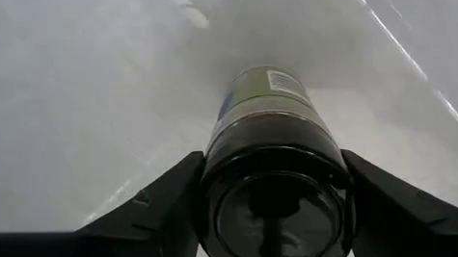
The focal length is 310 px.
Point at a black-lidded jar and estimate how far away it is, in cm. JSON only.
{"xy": [274, 218], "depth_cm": 8.4}
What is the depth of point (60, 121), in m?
0.209
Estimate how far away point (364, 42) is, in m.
0.177
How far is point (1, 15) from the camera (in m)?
0.188
